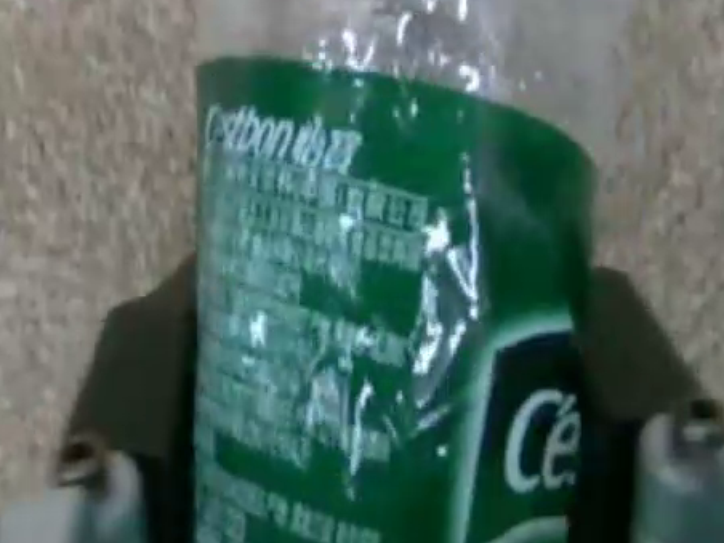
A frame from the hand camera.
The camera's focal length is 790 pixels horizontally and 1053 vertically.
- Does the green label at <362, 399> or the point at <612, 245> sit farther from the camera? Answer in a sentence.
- Measured from the camera, the farther of the green label at <362, 399> and the point at <612, 245> is the point at <612, 245>.
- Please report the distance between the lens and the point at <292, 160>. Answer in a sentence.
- The point at <292, 160> is at a depth of 8.2 centimetres.
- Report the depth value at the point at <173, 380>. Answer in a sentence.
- The distance between the lens and the point at <173, 380> is 9.0 centimetres.
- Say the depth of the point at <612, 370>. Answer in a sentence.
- The camera is separated from the point at <612, 370> by 9.3 centimetres.
